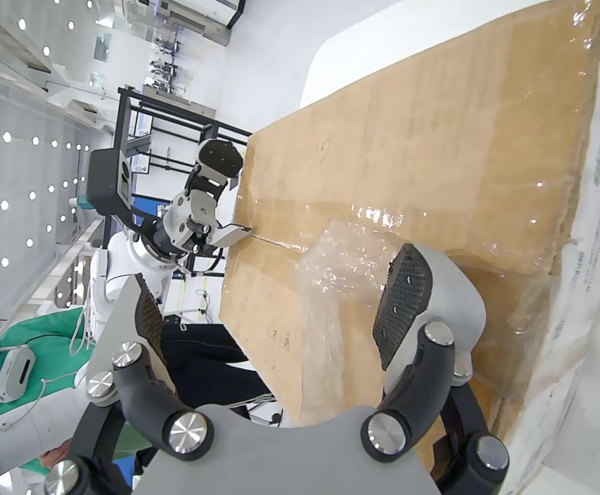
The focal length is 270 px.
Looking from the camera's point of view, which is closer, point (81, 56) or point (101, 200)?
point (101, 200)

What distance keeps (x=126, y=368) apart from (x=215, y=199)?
12.18 inches

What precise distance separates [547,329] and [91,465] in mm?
137

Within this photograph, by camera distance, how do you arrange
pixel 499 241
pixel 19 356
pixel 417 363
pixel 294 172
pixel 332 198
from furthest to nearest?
pixel 19 356, pixel 294 172, pixel 332 198, pixel 499 241, pixel 417 363

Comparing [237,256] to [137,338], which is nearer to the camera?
[137,338]

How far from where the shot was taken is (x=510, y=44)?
0.091 m

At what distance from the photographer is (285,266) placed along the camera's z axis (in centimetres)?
22.6

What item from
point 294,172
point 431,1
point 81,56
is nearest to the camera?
point 294,172

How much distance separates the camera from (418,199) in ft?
0.407

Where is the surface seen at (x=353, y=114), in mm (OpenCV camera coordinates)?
(32, -84, 167)

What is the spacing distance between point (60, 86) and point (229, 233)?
19.401 feet

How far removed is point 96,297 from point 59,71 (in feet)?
18.921

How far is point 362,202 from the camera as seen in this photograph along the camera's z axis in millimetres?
154

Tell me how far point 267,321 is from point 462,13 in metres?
0.390

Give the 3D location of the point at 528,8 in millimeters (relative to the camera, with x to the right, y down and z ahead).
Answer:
(83, -87, 85)

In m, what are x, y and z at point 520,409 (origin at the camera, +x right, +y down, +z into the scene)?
(0.077, 0.057, 0.086)

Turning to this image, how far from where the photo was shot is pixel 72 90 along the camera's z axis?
4.113 meters

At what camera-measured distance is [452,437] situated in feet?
0.240

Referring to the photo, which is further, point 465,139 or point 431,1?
point 431,1

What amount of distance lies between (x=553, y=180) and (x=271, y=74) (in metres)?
3.002

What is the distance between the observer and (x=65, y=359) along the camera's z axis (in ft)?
2.376

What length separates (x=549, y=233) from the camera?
80mm

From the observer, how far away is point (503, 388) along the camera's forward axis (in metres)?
0.089
